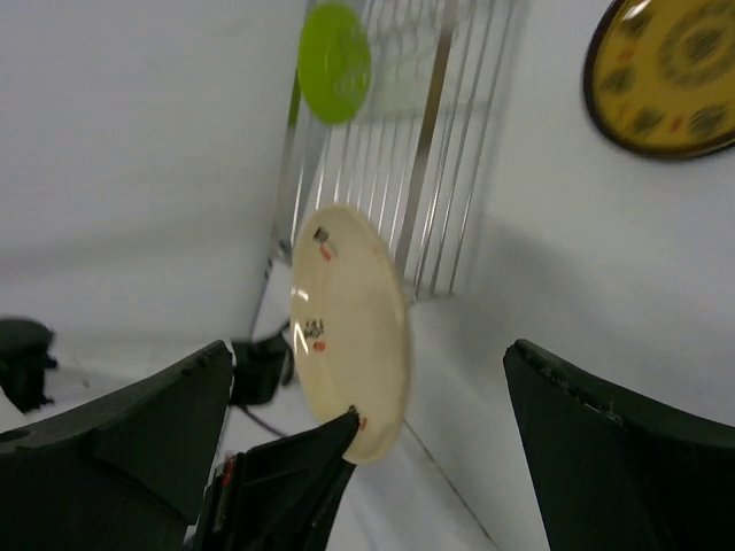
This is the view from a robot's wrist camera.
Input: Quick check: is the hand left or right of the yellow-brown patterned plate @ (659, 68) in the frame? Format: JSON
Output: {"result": "left"}
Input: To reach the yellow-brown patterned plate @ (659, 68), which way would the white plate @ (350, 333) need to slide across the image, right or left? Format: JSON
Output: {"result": "right"}
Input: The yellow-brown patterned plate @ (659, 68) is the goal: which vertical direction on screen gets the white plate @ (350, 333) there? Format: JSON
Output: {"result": "up"}
